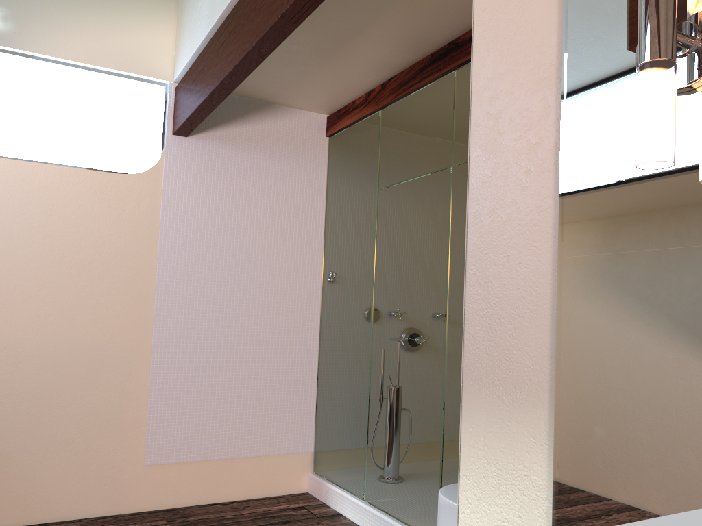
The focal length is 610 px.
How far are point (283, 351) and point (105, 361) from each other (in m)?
1.07

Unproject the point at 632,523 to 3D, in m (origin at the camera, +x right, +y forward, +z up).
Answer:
(0.36, 0.78, -0.31)

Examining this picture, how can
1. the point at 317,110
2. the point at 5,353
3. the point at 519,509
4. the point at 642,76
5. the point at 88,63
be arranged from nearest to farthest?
the point at 642,76 < the point at 519,509 < the point at 5,353 < the point at 88,63 < the point at 317,110

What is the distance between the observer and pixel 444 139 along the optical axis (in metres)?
2.97

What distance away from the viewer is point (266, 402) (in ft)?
12.6

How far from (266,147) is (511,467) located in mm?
3252

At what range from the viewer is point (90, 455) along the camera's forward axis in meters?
3.36

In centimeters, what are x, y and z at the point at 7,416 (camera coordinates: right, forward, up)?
(-179, 317, -67)

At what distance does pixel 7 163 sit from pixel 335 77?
1832mm

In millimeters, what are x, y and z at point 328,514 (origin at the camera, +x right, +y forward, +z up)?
(-132, 3588, -1340)

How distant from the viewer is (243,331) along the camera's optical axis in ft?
12.4

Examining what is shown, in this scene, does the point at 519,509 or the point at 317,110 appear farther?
the point at 317,110

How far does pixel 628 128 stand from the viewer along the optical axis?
0.82 m

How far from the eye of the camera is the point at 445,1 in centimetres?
264

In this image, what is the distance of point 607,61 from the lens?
87 cm

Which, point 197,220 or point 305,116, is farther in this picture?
point 305,116

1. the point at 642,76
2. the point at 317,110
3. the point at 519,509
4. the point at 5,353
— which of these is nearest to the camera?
the point at 642,76

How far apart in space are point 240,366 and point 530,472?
9.77ft

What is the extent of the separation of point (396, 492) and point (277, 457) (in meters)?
1.03

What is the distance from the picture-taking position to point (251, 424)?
380 centimetres

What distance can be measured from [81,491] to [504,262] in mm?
3123

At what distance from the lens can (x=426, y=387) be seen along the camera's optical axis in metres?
2.96

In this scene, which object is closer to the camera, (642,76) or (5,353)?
(642,76)
